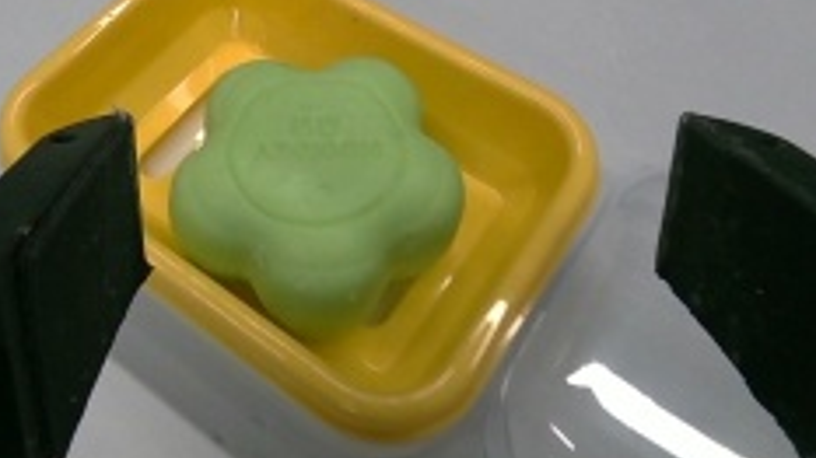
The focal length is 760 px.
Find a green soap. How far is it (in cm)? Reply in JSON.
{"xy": [316, 187], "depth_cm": 16.5}
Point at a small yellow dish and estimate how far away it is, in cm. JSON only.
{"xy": [523, 141], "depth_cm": 19.1}
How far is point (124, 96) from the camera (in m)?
0.216
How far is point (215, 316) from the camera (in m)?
0.159
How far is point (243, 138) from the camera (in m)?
0.172
